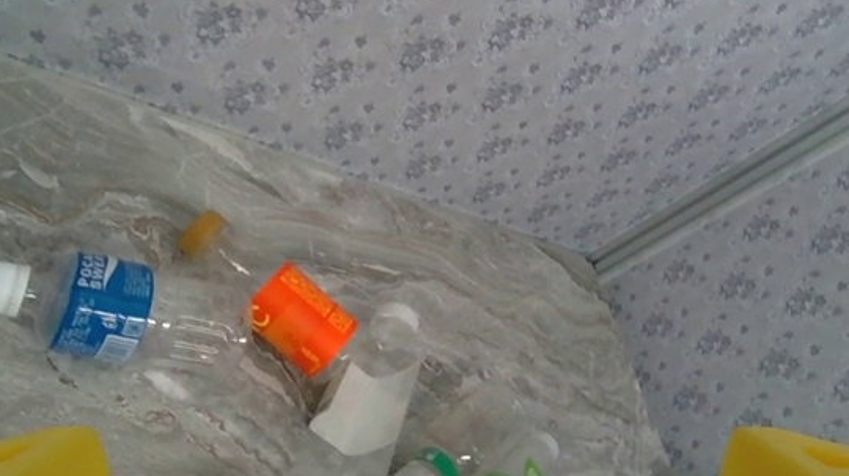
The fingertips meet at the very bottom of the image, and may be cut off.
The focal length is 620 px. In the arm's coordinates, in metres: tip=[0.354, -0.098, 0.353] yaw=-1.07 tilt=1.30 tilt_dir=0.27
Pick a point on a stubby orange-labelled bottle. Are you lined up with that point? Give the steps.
Stubby orange-labelled bottle: pixel (293, 314)
Spot straight below the gripper: below the picture
Gap right in the picture ≈ 0.110 m
Gap up in the picture ≈ 0.238 m
Picture right, in the arm's axes = (cos(yaw), sin(yaw)) = (cos(-1.07), sin(-1.07)) = (0.480, -0.877)
Picture up, in the arm's axes = (-sin(yaw), cos(yaw)) = (0.877, 0.480)
Move = gap right × picture right + gap up × picture up = 0.110 × (0.480, -0.877) + 0.238 × (0.877, 0.480) = (0.262, 0.018) m
New position = tip + move = (0.354, -0.098) + (0.262, 0.018) = (0.616, -0.080) m
Distance to move = √(0.262² + 0.018²) = 0.263 m
Lined up (within 0.02 m)? 0.263 ≥ 0.02, so no
